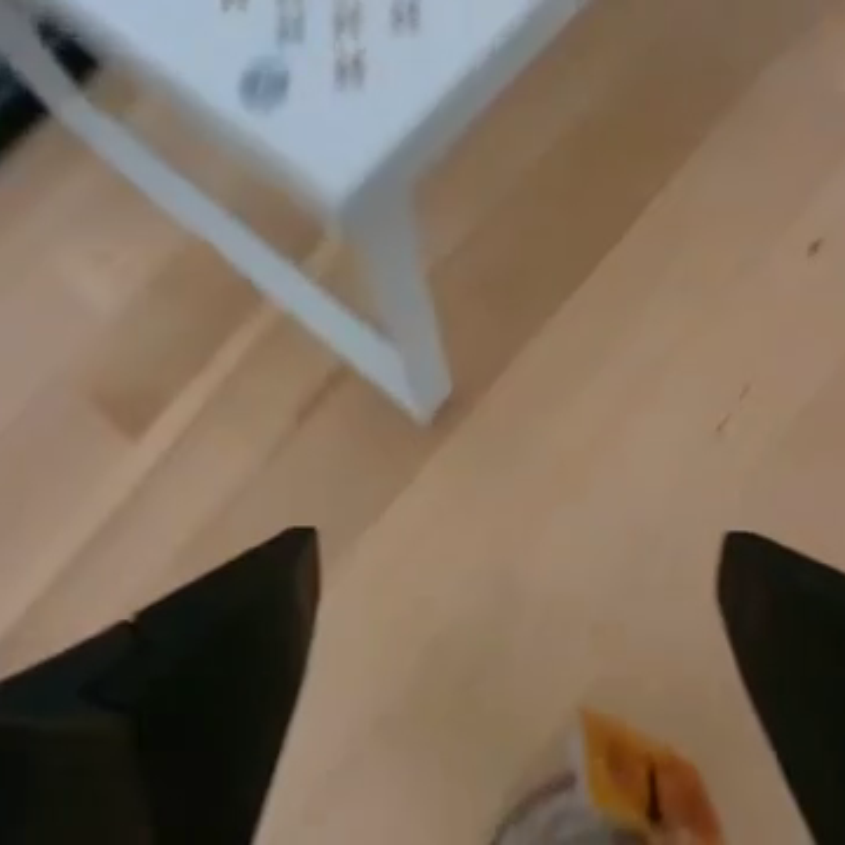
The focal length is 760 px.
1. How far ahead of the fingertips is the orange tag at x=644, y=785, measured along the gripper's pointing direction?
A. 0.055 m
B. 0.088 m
A. 0.055 m
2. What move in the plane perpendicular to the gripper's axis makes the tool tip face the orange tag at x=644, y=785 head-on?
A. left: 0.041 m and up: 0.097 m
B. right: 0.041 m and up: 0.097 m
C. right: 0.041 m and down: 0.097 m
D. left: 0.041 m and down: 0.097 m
C. right: 0.041 m and down: 0.097 m
